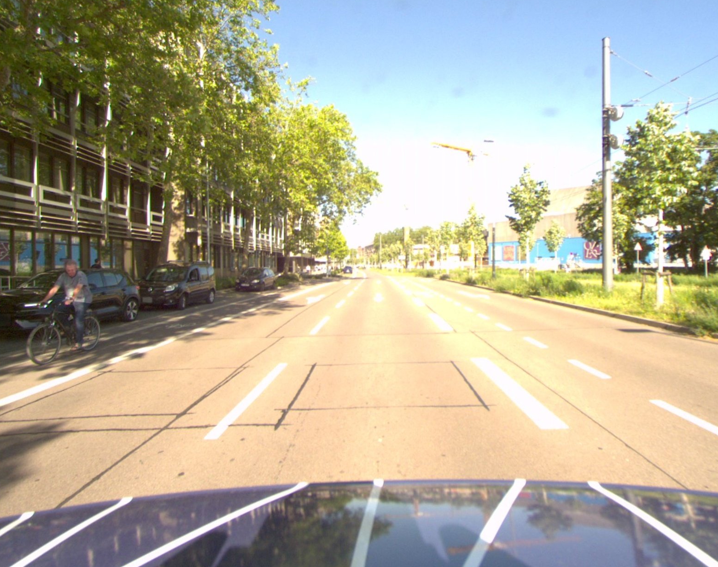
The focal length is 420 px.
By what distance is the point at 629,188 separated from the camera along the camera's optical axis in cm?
1111

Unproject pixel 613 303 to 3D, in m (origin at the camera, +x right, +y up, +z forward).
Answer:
(8.62, -0.68, 13.74)

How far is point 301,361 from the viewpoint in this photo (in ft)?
24.7

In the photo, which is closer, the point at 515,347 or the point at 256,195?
the point at 515,347

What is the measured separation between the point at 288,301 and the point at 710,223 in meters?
47.2

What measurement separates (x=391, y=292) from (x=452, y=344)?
1526 cm

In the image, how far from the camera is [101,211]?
2511cm

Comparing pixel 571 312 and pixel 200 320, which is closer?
pixel 571 312

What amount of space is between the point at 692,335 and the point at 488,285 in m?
16.8

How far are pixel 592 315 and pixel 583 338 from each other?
3.57 meters

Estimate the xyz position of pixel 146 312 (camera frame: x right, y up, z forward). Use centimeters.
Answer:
(-780, -106, 1599)

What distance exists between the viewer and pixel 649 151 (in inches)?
404

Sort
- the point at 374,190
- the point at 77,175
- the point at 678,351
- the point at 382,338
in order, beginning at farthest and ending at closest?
the point at 374,190
the point at 77,175
the point at 382,338
the point at 678,351

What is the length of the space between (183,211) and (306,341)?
88.7 feet

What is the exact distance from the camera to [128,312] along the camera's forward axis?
506 inches

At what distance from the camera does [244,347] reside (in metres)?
9.05

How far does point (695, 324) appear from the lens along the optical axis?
24.5ft

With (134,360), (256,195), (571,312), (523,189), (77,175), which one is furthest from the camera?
(256,195)

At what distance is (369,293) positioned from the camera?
934 inches

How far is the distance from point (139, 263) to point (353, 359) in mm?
30372

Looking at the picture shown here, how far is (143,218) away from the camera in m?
31.4

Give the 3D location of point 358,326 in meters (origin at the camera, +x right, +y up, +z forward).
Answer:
(0.02, -1.15, 11.43)
